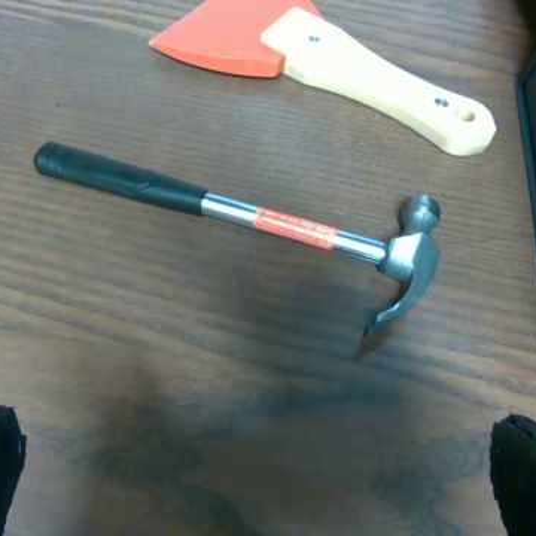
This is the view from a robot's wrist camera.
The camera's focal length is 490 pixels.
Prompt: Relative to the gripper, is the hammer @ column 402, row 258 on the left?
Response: No.

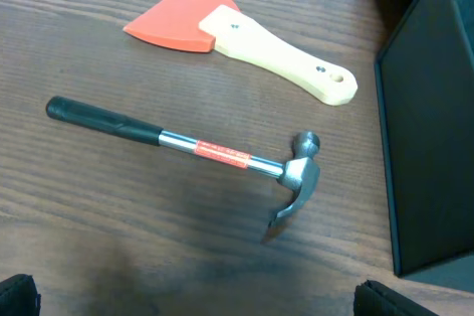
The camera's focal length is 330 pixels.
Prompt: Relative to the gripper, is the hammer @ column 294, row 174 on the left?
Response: No.

